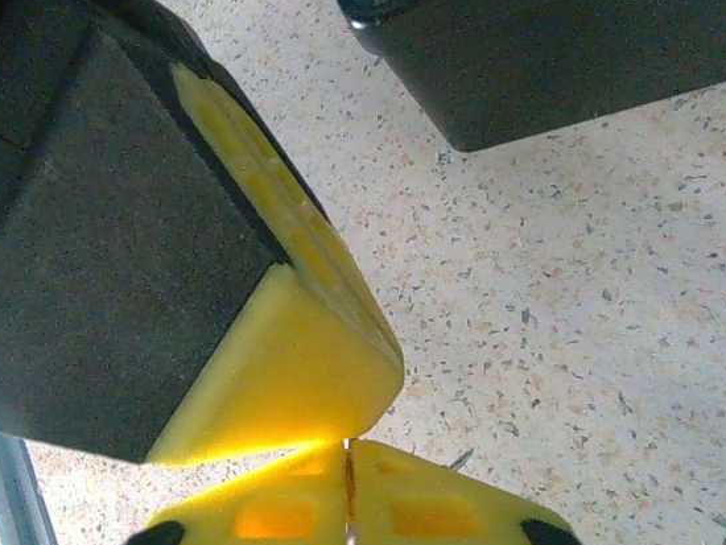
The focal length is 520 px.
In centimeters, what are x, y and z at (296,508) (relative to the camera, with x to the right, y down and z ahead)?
(-0.9, 3.3, 7.1)

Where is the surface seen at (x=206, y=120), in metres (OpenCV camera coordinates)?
(-0.021, -0.020, 0.068)

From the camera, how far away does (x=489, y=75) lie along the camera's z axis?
0.518 feet

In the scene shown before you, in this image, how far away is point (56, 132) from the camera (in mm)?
57

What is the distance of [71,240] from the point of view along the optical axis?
0.201ft

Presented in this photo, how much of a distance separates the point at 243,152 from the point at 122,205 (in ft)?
0.07

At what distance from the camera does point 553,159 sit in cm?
19.0

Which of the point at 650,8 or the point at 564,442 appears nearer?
the point at 650,8

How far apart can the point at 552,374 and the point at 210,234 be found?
0.471ft

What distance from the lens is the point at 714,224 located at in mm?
162

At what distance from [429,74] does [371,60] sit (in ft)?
0.31

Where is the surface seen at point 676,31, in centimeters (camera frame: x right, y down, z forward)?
(8.6, -6.6, 14.4)

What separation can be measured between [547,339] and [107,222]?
15.1 centimetres

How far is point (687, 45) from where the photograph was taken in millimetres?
150

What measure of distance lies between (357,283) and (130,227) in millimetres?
45

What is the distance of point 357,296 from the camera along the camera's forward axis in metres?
0.09

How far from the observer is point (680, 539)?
0.484 ft

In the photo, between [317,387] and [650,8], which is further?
[650,8]

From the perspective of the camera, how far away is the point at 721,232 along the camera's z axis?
6.31 inches

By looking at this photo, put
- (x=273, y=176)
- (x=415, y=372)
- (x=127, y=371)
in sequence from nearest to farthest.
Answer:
(x=127, y=371) < (x=273, y=176) < (x=415, y=372)

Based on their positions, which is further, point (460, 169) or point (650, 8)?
point (460, 169)

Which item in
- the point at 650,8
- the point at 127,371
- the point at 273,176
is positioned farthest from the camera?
the point at 650,8

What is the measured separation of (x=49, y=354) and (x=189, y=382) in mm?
18
